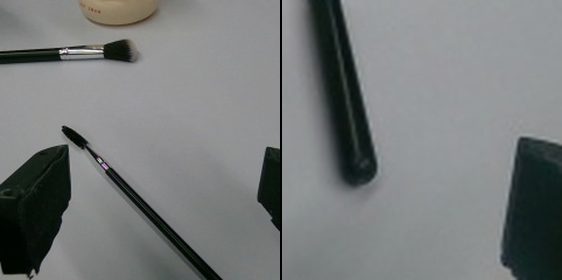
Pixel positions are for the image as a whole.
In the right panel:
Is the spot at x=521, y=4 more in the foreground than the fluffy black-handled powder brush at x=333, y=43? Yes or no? no
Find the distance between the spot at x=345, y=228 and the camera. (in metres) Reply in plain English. 0.187m or so.
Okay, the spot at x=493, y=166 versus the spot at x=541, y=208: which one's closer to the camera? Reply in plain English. Closer: the spot at x=541, y=208
